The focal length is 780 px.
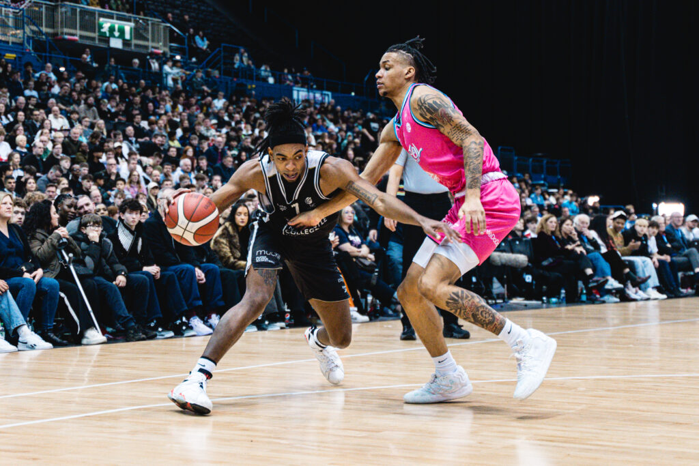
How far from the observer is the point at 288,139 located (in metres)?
4.28

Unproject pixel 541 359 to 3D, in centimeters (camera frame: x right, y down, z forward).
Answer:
(99, 65, 399)

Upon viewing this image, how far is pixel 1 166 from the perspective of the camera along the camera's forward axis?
9930mm

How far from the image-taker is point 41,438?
11.2 feet

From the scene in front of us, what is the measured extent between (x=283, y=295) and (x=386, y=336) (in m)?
1.81

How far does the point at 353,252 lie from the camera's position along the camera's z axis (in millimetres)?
9828

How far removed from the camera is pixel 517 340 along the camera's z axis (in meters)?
4.03

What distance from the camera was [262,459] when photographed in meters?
2.98

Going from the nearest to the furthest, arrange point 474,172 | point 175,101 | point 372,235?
point 474,172 → point 372,235 → point 175,101

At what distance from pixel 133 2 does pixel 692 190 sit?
17509 mm

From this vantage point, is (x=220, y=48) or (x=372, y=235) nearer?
(x=372, y=235)

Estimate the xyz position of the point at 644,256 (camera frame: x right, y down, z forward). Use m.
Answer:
(5.15, 0.40, 13.55)

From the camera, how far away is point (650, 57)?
2216cm

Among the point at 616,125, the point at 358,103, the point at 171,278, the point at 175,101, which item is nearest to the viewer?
the point at 171,278

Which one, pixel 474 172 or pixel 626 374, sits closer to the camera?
pixel 474 172

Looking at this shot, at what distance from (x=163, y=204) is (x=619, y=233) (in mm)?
10734

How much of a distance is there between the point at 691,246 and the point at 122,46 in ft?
53.1

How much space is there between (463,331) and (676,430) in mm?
4252

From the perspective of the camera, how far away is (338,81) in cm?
2781

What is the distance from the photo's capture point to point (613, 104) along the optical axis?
2294 cm

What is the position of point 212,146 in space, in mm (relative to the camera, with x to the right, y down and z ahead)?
(-2849, -1805, 16172)

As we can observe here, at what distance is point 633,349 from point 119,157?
365 inches

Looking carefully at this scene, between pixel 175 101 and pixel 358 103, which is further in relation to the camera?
pixel 358 103
